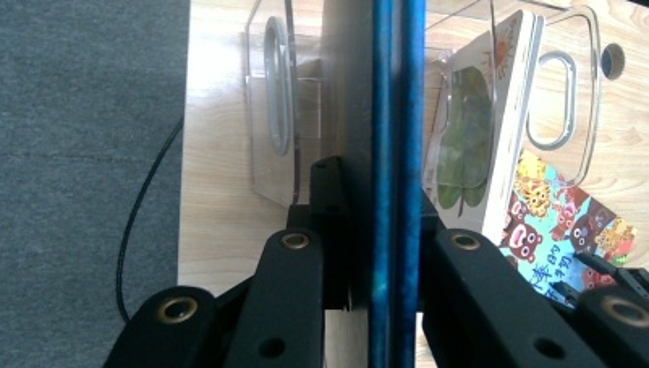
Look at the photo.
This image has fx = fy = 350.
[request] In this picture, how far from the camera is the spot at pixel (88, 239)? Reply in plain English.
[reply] The spot at pixel (88, 239) is at a depth of 0.844 m.
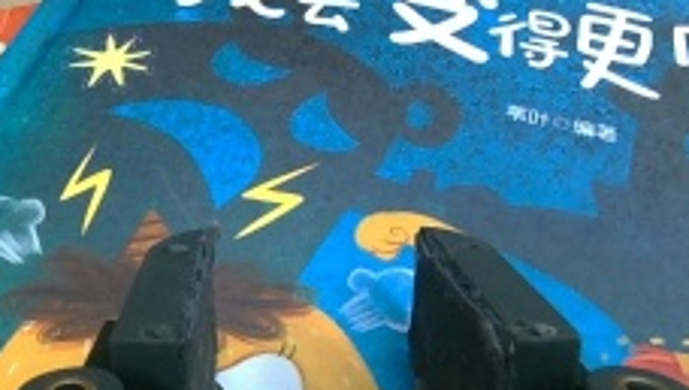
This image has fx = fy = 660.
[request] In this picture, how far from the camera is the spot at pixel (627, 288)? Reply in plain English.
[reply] The spot at pixel (627, 288) is at a depth of 0.123 m.
